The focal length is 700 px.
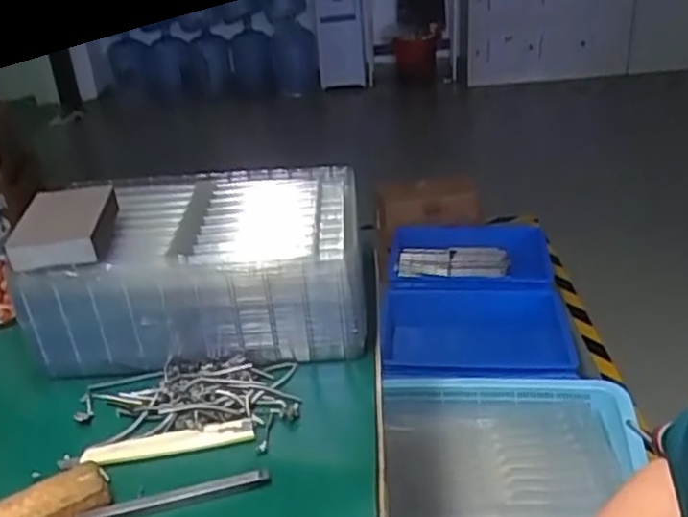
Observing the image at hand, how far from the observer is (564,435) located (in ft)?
2.806

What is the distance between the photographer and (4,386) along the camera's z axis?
66.1cm

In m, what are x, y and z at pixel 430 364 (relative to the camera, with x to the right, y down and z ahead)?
(0.175, 0.216, 1.429)

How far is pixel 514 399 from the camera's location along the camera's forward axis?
92.0 cm

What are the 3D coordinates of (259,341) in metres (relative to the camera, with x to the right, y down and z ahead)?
(-0.068, 0.067, 0.554)

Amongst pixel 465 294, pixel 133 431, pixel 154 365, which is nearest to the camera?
pixel 133 431

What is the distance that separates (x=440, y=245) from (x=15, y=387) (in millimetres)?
1408

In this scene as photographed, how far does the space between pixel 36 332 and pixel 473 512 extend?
493 mm

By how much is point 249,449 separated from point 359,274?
0.154 meters

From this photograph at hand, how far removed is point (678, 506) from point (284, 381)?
0.293 meters

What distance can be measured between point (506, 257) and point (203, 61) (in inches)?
52.93

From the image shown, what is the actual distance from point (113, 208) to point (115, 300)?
0.307 ft

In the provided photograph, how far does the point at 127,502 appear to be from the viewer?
17.47 inches

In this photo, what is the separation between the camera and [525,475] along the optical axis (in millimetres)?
797

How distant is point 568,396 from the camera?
2.948 feet

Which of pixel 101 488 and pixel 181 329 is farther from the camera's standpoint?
pixel 181 329

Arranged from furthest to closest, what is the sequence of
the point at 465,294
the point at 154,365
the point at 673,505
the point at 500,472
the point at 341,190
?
1. the point at 465,294
2. the point at 500,472
3. the point at 341,190
4. the point at 154,365
5. the point at 673,505

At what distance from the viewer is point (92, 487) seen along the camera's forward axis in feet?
1.443

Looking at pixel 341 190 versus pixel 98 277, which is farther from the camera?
pixel 341 190

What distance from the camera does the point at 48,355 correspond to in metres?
0.552

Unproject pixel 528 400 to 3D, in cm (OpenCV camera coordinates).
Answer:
(23.6, 18.2, 91.1)

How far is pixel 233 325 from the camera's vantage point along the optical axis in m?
0.549

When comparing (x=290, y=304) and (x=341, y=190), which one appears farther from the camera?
(x=341, y=190)
